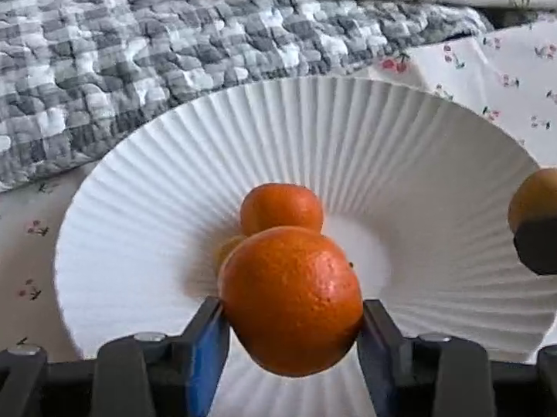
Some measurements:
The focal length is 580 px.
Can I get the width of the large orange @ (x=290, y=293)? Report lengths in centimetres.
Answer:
It measures about 3.1cm.
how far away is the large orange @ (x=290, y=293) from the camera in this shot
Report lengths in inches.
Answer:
That's 5.0in.
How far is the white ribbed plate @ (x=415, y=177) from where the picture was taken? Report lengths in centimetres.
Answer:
It's roughly 27.6cm from the lens.
